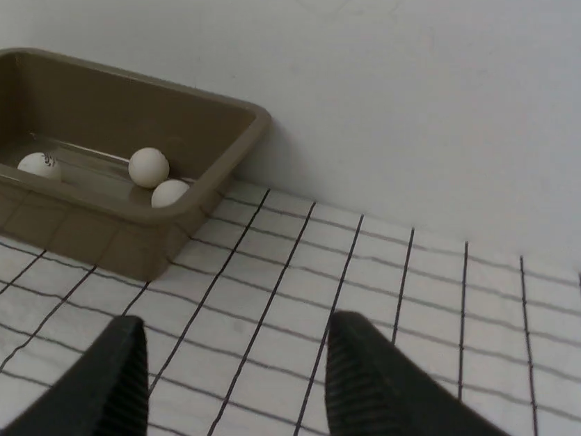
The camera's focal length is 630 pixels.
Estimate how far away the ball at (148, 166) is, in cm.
61.5
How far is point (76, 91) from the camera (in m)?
0.669
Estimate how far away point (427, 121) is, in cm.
55.2
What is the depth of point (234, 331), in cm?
46.5
